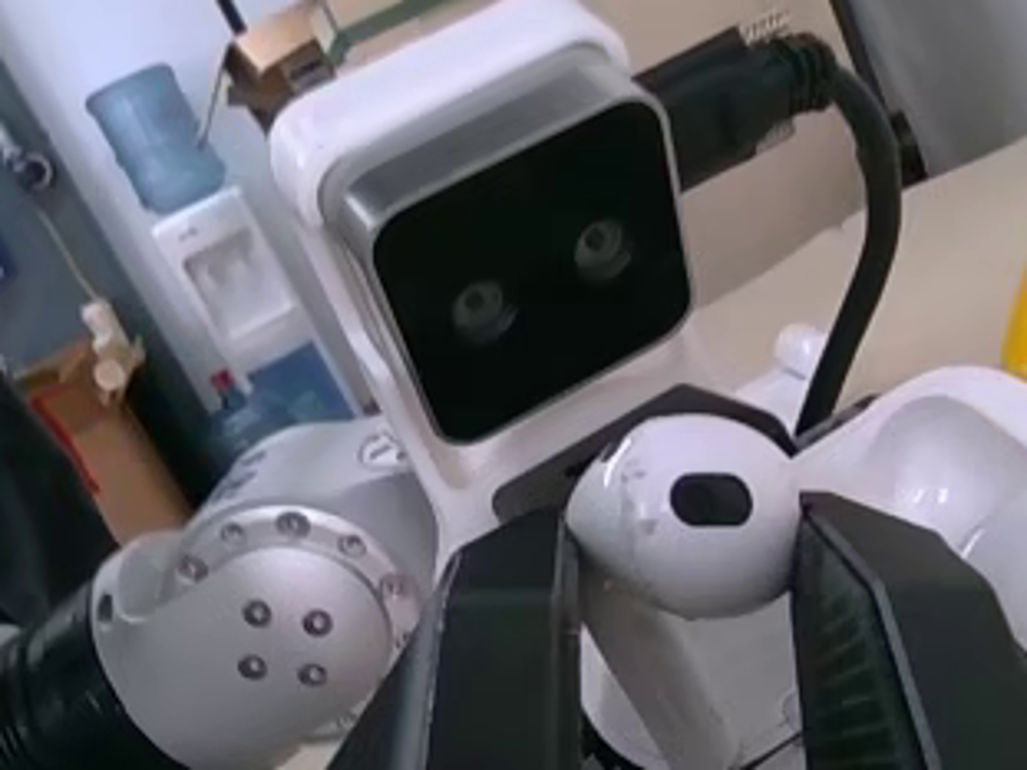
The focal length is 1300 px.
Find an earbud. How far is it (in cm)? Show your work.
Location: (685, 510)
Opposite edges: (681, 418), (681, 613)
Size in pixels = 613 - 418 = 195 px
Physical size ~ 1.5 cm
Depth = focal length * physical size / size in pixels = 1300 * 1.5 / 195 = 10.0 cm
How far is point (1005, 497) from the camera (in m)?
0.119
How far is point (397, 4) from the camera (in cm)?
100.5
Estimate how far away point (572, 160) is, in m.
0.154
